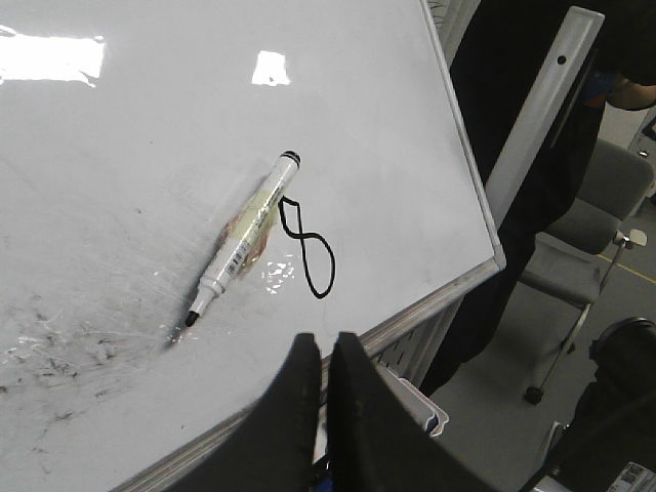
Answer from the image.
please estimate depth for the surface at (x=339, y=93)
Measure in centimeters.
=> Roughly 42.9 cm.
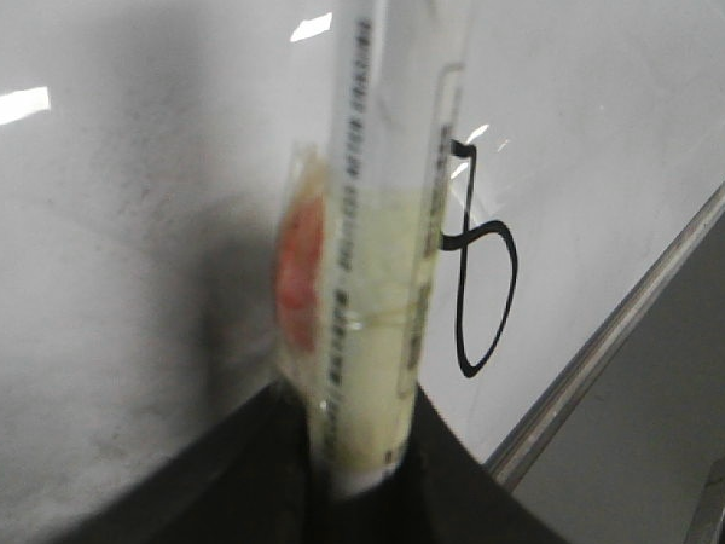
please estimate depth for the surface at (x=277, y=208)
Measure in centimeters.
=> Roughly 14.3 cm.
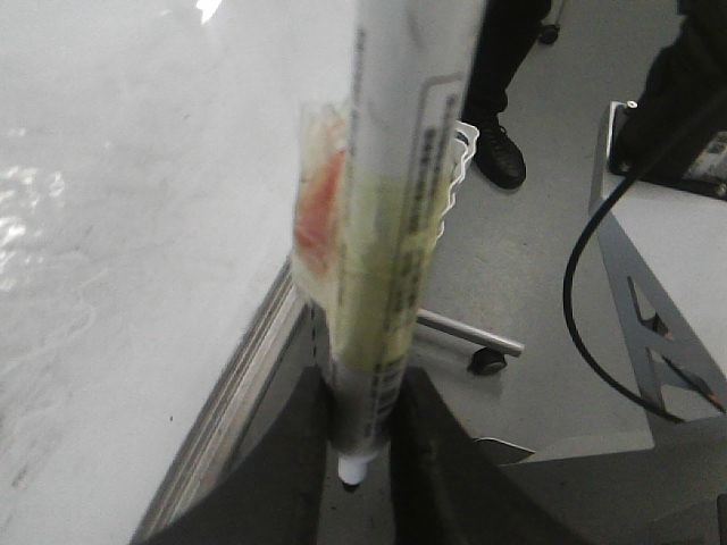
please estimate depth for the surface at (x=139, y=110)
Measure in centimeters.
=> Roughly 20.3 cm.
